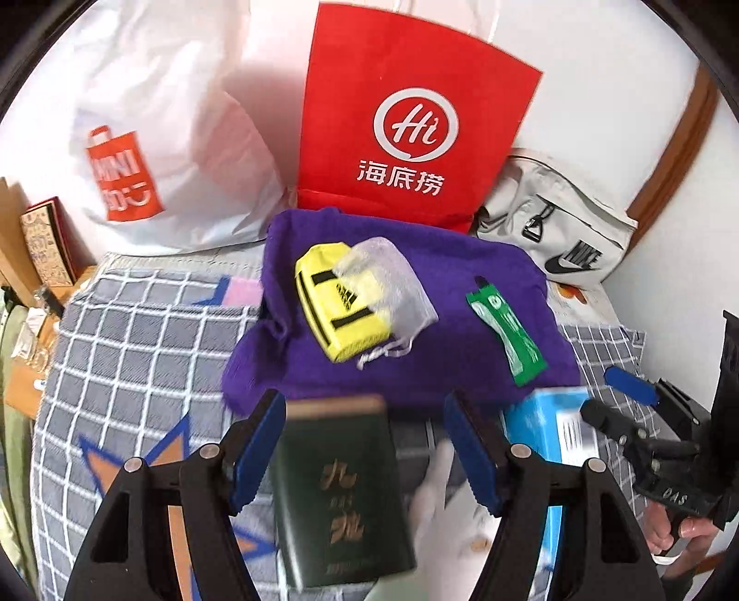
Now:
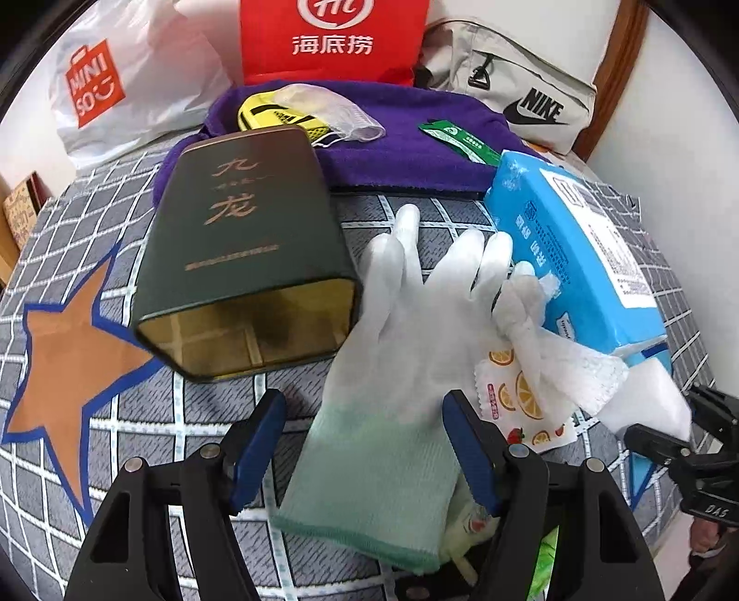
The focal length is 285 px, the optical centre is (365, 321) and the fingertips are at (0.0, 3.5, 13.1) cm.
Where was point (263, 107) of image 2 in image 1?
[325, 275]
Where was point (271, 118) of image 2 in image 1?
[333, 294]
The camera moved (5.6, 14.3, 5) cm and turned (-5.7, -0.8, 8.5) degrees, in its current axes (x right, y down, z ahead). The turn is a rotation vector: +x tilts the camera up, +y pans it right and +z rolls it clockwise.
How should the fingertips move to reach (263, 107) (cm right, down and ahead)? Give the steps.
Match in image 1: (325, 275)
Lens distortion: too large to triangulate
Estimated depth ~ 20.1 cm
Right of the camera ~ -9.7 cm
Down from the camera ~ -20.4 cm
From the fingertips = (right, down, depth) - fingertips = (-9.7, -20.4, 20.1) - (0.0, 3.5, 13.1) = (-9.7, -23.9, 7.0) cm
Between the fingers? no
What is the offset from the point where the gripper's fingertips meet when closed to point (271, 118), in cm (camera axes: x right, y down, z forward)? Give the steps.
Match in image 1: (333, 294)
Lens distortion: too large to triangulate
Estimated depth ~ 19.9 cm
Right of the camera ~ -8.5 cm
Down from the camera ~ -18.4 cm
From the fingertips = (right, down, depth) - fingertips = (-8.5, -18.4, 19.9) - (0.0, 3.5, 13.1) = (-8.5, -21.9, 6.8) cm
Between the fingers? no
